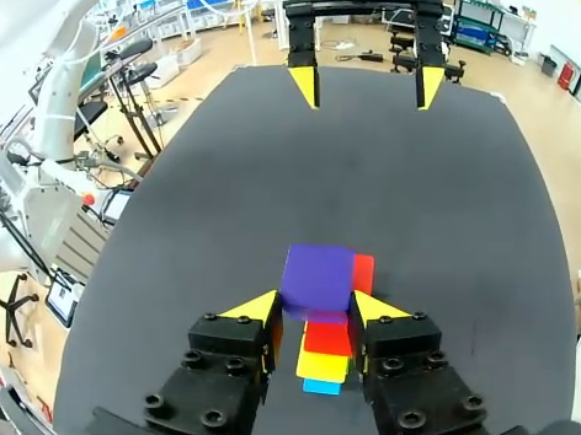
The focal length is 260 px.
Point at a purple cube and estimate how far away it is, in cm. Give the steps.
Location: (318, 270)
Edge pixels: (281, 279), (351, 286)
Size in the image = √((351 - 281)² + (286 - 279)²) = 70 px
True size ≈ 3.0 cm
Distance = focal length × true size / size in the image = 260 × 3.0 / 70 = 11.1 cm
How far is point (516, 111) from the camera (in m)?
1.905
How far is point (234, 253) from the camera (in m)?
0.283
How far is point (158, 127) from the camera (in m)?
1.782
